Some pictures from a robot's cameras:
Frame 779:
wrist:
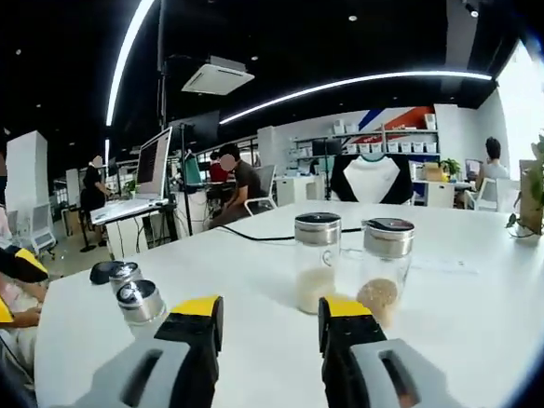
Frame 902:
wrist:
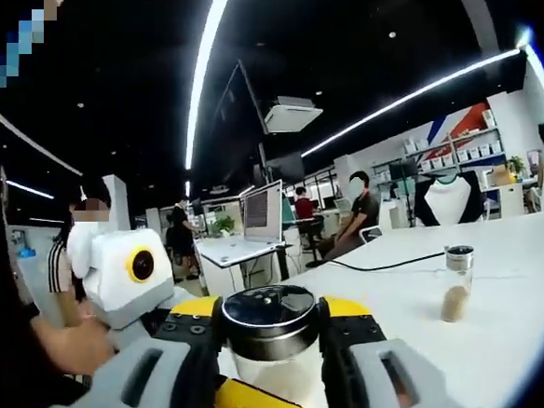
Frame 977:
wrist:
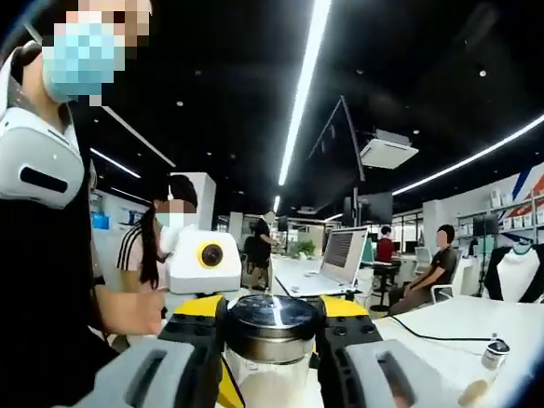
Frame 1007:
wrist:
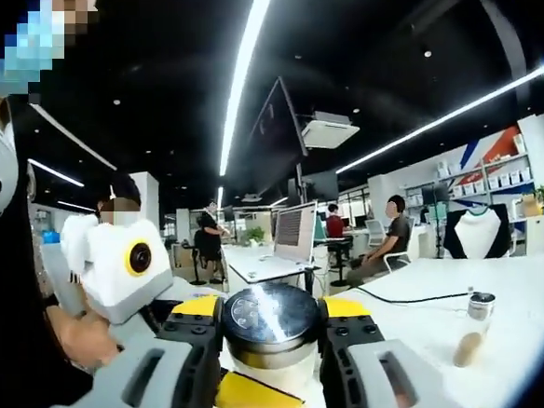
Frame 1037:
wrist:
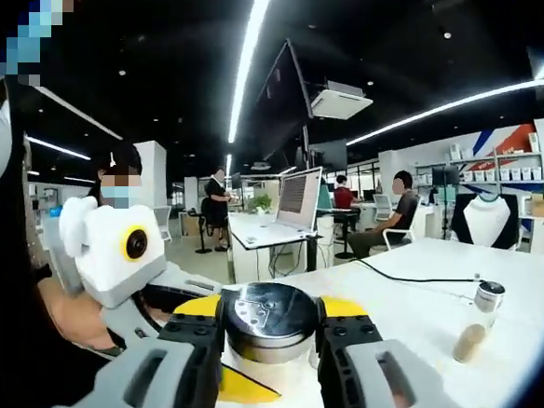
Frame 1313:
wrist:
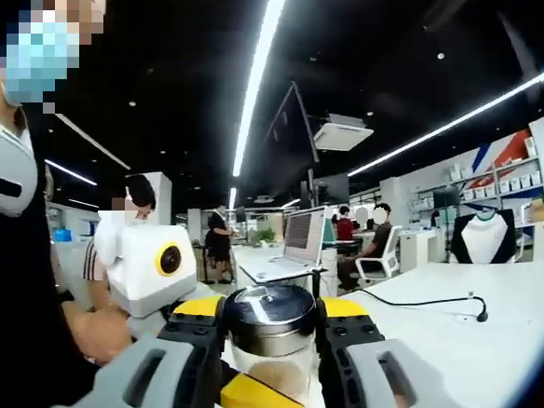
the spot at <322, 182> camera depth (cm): 217
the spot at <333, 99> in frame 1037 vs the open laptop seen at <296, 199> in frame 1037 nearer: open laptop seen at <296, 199> in frame 1037
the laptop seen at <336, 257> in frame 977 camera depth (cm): 87
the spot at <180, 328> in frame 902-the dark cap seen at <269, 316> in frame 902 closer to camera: spot at <180, 328> in frame 902
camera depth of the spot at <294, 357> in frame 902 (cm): 8
